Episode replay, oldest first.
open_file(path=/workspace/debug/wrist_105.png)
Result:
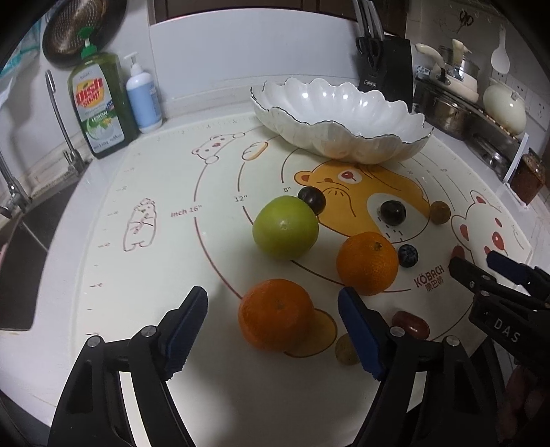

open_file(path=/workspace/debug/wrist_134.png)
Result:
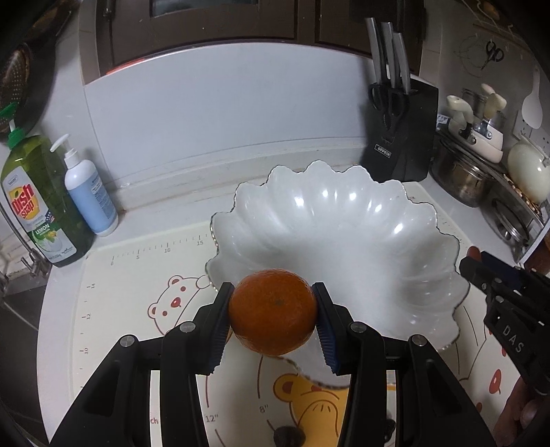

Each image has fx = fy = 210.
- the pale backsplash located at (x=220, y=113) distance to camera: 29.5 centimeters.
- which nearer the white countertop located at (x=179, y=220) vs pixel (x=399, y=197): Pixel (x=399, y=197).
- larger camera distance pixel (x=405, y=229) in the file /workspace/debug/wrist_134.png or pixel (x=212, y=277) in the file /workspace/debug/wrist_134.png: Pixel (x=405, y=229) in the file /workspace/debug/wrist_134.png.
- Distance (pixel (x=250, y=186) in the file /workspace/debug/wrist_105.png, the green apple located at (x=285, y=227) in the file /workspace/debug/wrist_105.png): 10.6 centimeters.
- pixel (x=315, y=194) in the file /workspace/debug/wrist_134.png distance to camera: 29.0 centimeters.
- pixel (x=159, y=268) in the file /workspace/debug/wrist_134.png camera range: 24.7 centimeters.
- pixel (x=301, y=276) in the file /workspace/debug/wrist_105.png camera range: 16.0 centimeters.
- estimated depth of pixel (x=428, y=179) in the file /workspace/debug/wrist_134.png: 43.0 centimeters.
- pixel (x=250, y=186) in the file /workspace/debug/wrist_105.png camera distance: 22.7 centimeters.
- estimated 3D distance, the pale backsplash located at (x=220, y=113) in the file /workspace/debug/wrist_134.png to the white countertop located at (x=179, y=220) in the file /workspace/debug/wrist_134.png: 18.3 centimeters.
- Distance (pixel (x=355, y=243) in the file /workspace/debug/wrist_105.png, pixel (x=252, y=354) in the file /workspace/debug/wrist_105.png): 10.3 centimeters.
